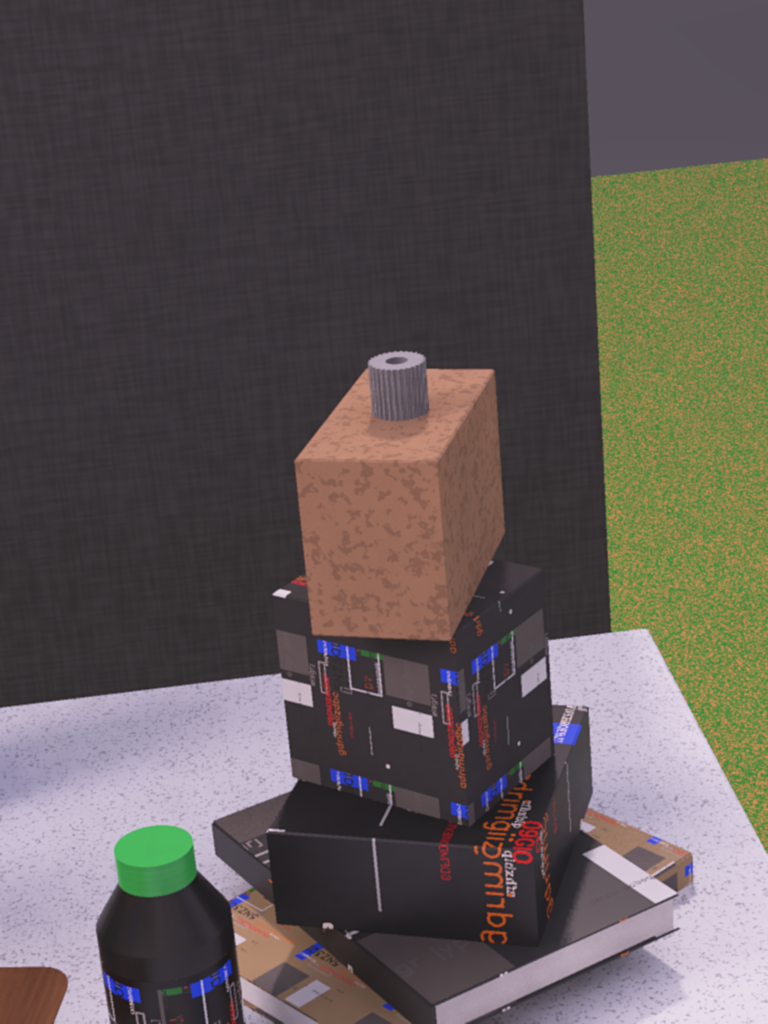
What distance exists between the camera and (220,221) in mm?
1249

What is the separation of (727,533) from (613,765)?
2.29m

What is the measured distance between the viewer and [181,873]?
81.1cm

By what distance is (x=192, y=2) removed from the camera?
1201 millimetres

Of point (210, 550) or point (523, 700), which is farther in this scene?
point (210, 550)

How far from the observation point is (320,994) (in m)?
0.88

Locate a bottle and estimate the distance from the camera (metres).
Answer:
(167,936), 0.809 metres

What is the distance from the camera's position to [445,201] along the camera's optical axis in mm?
1259

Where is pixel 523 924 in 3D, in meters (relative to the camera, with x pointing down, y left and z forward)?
(0.164, -0.055, 0.863)

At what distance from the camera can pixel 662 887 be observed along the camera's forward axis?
2.949 feet

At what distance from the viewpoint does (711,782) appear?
3.406 ft

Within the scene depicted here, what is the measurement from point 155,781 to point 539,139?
0.44 metres

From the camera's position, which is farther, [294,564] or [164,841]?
[294,564]

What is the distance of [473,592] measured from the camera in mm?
864

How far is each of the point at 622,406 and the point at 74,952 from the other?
2987 millimetres

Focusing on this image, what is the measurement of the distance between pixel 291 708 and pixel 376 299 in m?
0.43

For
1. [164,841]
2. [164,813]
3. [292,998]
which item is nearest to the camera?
[164,841]

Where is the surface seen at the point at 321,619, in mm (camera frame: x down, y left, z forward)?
(42, 24, 839)
